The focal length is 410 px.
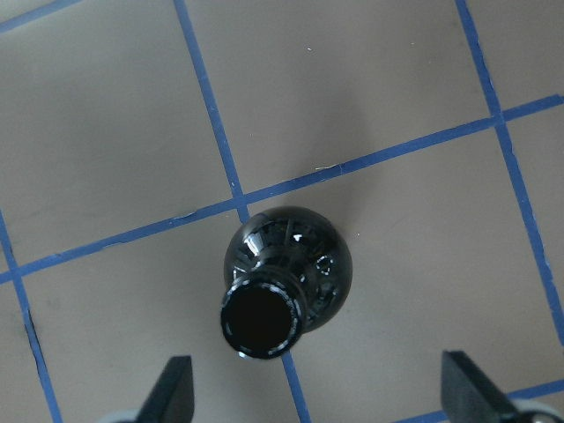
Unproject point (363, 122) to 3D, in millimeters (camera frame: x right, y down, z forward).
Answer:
(69, -79, 369)

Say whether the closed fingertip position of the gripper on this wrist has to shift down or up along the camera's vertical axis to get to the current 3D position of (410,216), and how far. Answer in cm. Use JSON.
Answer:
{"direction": "up", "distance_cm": 5.3}

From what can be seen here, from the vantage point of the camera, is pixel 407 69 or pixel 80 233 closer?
pixel 407 69

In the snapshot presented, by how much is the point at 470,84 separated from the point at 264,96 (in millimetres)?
183

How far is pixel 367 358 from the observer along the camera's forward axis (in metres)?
0.37

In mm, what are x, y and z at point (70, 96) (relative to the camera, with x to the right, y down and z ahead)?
(-213, -110, 399)

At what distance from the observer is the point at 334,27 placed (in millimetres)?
371

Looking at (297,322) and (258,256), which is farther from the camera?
(258,256)

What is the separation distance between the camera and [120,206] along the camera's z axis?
1.296 feet

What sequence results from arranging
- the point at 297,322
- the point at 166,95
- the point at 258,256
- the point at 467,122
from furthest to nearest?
the point at 166,95 → the point at 467,122 → the point at 258,256 → the point at 297,322

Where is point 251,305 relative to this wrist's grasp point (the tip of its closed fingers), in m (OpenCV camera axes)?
(-0.025, -0.020, 0.008)

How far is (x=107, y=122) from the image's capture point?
1.295 ft

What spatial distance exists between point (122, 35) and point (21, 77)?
0.11 metres

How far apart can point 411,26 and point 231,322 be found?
316mm

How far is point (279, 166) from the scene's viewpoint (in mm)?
378

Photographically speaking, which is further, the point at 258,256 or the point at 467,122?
the point at 467,122

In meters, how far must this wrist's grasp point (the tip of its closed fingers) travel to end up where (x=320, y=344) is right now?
0.23

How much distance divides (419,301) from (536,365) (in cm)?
11.5

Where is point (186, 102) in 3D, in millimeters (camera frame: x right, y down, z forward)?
(-96, -101, 386)

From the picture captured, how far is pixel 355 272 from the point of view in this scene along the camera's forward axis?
0.37m

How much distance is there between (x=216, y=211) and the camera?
1.262 ft

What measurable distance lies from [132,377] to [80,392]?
0.06 metres

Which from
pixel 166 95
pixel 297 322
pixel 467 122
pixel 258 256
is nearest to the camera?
pixel 297 322

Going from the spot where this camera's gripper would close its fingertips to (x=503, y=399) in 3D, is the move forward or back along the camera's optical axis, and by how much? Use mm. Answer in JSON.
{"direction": "back", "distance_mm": 48}

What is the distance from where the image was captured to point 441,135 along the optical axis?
1.187ft

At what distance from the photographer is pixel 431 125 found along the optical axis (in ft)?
1.19

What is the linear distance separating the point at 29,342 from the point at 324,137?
0.36m
